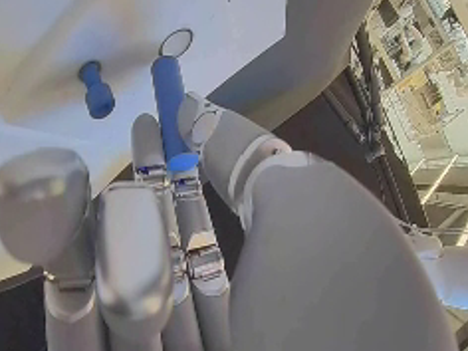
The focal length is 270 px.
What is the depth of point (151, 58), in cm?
13.9
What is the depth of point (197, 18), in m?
0.14
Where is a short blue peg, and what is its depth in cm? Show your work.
Pixel: (94, 88)
Edges: (89, 63), (104, 118)
Size in the image = sqrt((104 - 89)^2 + (118 - 63)^2) = 57 px
Physical size ≈ 2.4 cm
Depth = focal length * physical size / size in the image = 270 * 2.4 / 57 = 11.4 cm
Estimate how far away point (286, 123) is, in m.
0.66
